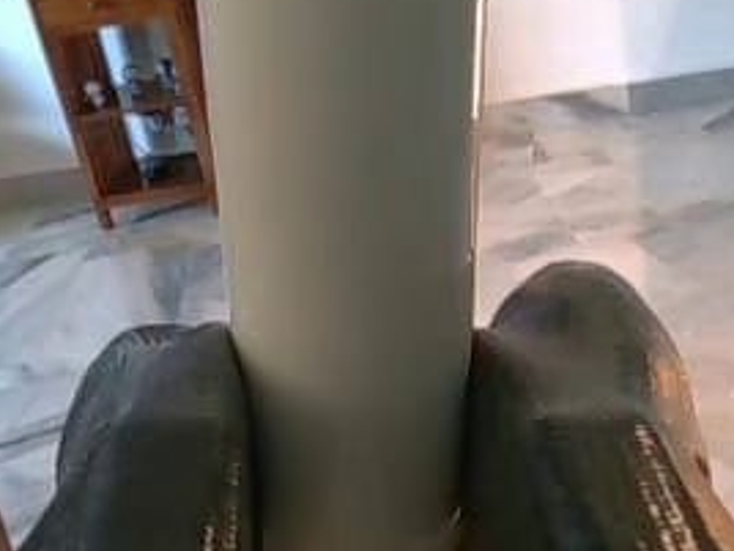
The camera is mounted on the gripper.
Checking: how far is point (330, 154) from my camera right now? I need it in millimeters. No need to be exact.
80 millimeters.
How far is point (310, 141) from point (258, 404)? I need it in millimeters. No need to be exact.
22 millimeters.
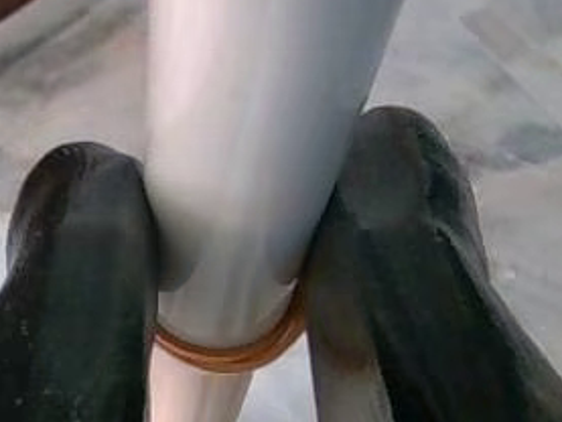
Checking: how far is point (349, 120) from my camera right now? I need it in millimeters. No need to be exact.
79 millimeters.
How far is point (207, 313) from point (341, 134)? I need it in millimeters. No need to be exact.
31 millimeters.
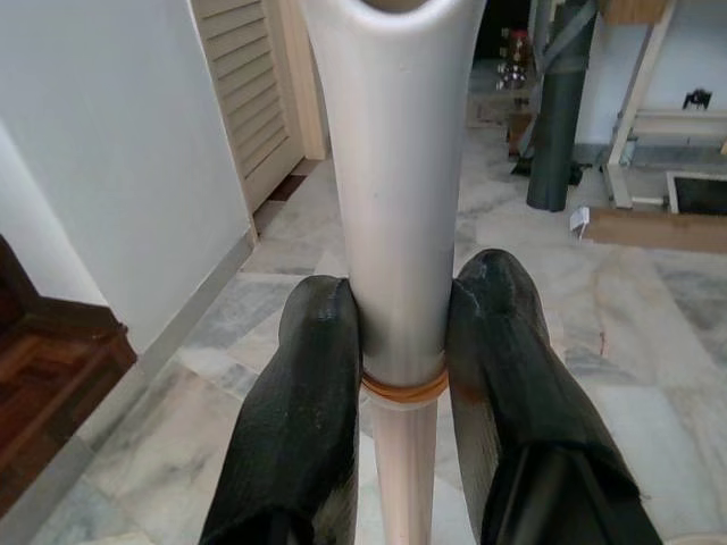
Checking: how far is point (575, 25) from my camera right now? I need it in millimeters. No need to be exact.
1237 millimeters.
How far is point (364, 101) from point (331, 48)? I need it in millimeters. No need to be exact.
8 millimeters.
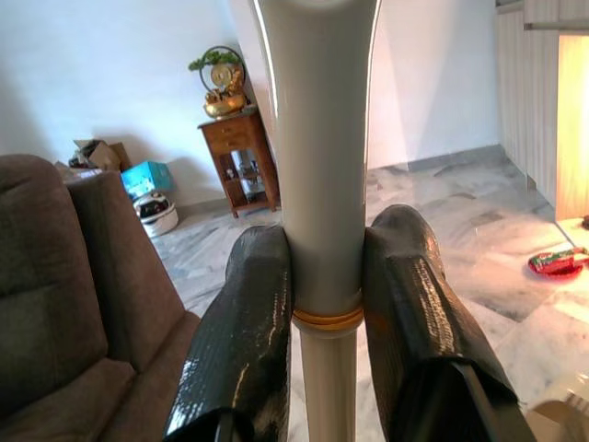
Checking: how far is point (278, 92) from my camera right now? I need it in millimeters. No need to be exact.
76 millimeters.
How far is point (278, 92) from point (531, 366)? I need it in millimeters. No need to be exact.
1219 millimeters.
